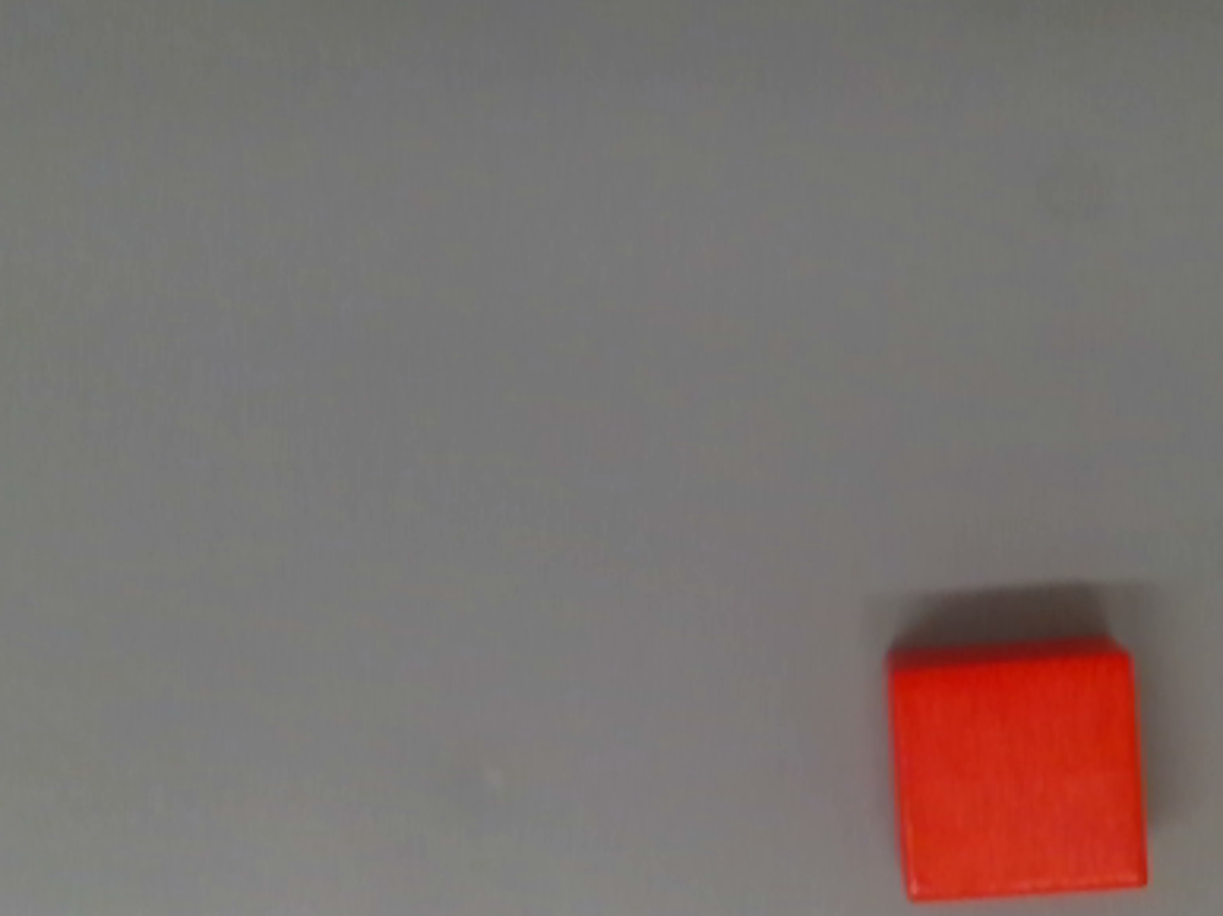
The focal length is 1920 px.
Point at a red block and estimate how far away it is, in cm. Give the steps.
Pixel: (1019, 750)
Endpoints: (1011, 649), (1026, 891)
Size in the image = √((1026 - 1011)² + (891 - 649)²) = 242 px
True size ≈ 4.5 cm
Depth = focal length × true size / size in the image = 1920 × 4.5 / 242 = 35.7 cm
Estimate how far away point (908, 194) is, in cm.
37.0
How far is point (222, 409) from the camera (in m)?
0.377
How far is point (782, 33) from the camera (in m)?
0.368
